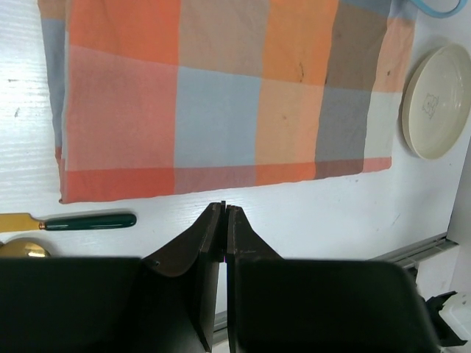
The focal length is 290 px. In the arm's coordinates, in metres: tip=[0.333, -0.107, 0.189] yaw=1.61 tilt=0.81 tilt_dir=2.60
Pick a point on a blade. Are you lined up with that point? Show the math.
Blade: pixel (12, 222)
Spot straight below the gripper: (146, 161)
Error right in the picture ≈ -0.118 m
Error up in the picture ≈ -0.046 m
Picture right, in the arm's axes = (cos(yaw), sin(yaw)) = (cos(1.61), sin(1.61)) = (-0.039, 0.999)
Picture up, in the arm's axes = (-sin(yaw), cos(yaw)) = (-0.999, -0.039)
Move = error right × picture right + error up × picture up = -0.118 × (-0.039, 0.999) + (-0.046) × (-0.999, -0.039) = (0.051, -0.116) m
Goal = tip + move = (0.333, -0.107) + (0.051, -0.116) = (0.384, -0.223) m
Length of the move = √(0.051² + (-0.116)²) = 0.127 m
Lined up (within 0.02 m)? 0.127 ≥ 0.02, so no
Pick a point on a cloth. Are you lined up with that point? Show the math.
Cloth: pixel (180, 95)
Spot straight below the gripper: (146, 161)
Error right in the picture ≈ 0.039 m
Error up in the picture ≈ 0.065 m
Picture right, in the arm's axes = (cos(yaw), sin(yaw)) = (cos(1.61), sin(1.61)) = (-0.039, 0.999)
Picture up, in the arm's axes = (-sin(yaw), cos(yaw)) = (-0.999, -0.039)
Move = error right × picture right + error up × picture up = 0.039 × (-0.039, 0.999) + 0.065 × (-0.999, -0.039) = (-0.066, 0.036) m
Goal = tip + move = (0.333, -0.107) + (-0.066, 0.036) = (0.267, -0.071) m
Length of the move = √((-0.066)² + 0.036²) = 0.075 m
Lined up (within 0.02 m)? 0.075 ≥ 0.02, so no
